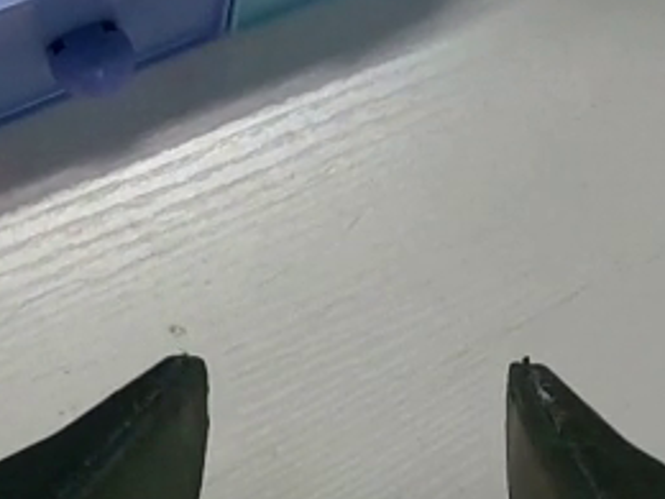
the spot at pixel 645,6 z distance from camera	12 inches
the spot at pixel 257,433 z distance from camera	10 inches
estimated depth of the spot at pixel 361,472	10 inches
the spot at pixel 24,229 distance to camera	10 inches
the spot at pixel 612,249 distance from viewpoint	11 inches
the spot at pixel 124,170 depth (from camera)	10 inches
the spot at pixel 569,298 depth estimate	11 inches
